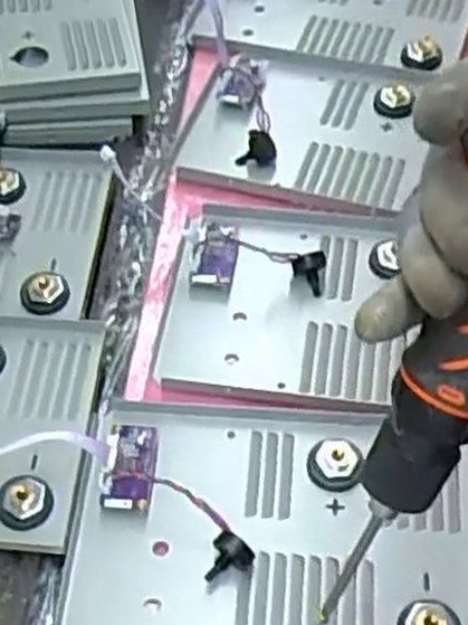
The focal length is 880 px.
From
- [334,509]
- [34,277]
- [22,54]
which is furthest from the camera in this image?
[22,54]

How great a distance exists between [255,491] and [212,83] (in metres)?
0.39

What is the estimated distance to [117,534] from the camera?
1.834 ft

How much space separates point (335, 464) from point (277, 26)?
49.8cm

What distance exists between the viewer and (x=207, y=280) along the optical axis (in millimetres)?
696

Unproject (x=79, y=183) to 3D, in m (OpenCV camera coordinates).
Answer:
(-0.130, -0.107, 0.745)

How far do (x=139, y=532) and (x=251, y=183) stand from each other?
32.6 cm

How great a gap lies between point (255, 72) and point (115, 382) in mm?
337

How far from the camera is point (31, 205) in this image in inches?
28.43

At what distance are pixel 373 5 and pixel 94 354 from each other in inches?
19.34

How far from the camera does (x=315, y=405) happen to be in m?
0.62

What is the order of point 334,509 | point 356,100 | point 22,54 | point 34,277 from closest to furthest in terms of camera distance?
point 334,509, point 34,277, point 22,54, point 356,100

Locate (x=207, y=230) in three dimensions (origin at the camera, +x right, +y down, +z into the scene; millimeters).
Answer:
(-22, -64, 708)

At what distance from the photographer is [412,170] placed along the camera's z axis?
2.599 feet

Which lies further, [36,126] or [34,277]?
[36,126]

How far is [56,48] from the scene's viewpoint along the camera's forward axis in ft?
2.50

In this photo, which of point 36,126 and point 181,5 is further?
point 181,5

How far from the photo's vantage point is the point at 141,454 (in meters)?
0.59

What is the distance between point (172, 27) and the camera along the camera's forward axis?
886 mm

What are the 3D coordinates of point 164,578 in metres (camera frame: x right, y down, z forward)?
(-0.045, 0.172, 0.553)

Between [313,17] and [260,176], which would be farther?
[313,17]

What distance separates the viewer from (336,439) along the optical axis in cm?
59.8

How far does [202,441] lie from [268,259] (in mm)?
156
